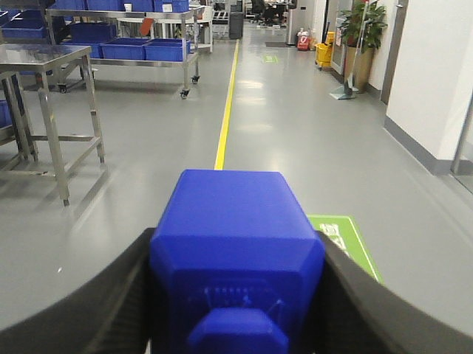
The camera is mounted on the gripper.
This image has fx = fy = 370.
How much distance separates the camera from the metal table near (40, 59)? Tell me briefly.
Approximately 72.4 inches.
